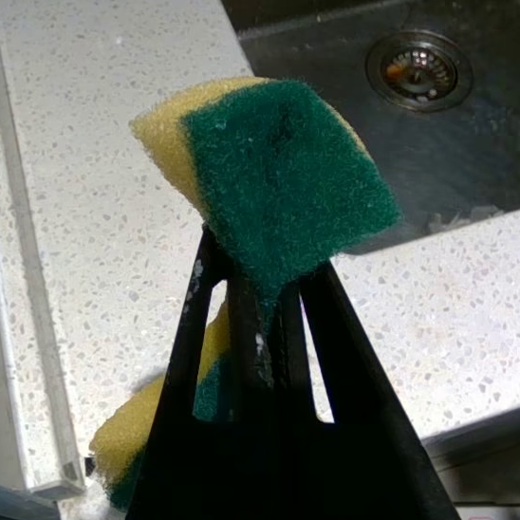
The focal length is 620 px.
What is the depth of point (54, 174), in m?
0.348
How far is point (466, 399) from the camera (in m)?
0.293
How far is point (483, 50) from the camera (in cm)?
67.8
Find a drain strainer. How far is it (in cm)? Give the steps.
Position in the image: (418, 70)
Edge pixels: (366, 71), (471, 71)
Span in the image = 471 - 366 = 105 px
Physical span ~ 11.3 cm
Depth = focal length * physical span / span in the image = 620 * 11.3 / 105 = 66.7 cm
